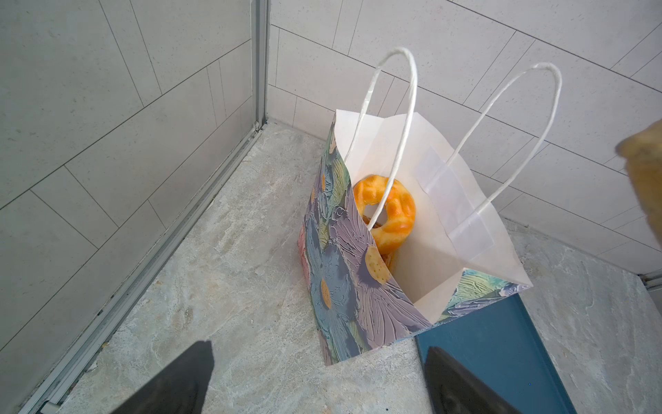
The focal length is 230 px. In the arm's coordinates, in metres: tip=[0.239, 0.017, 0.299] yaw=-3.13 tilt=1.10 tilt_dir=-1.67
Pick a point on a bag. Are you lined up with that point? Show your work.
Bag: pixel (362, 316)
Going straight down, the gripper lands at: (269, 385)
Offset right in the image ≈ 0.074 m
Offset up in the image ≈ 0.047 m
Image right, in the arm's axes = (cos(yaw), sin(yaw)) = (cos(-3.13), sin(-3.13)) = (-1.000, -0.012)
Image up, in the arm's axes = (-sin(yaw), cos(yaw)) = (0.012, -1.000)
Move = offset right × image right + offset up × image up = 0.074 × (-1.000, -0.012) + 0.047 × (0.012, -1.000) = (-0.073, -0.048) m
New position = tip + move = (0.239, 0.017) + (-0.073, -0.048) = (0.166, -0.031) m
Length of the move = √((-0.073)² + (-0.048)²) = 0.087 m
Lined up (within 0.02 m)? 0.087 ≥ 0.02, so no
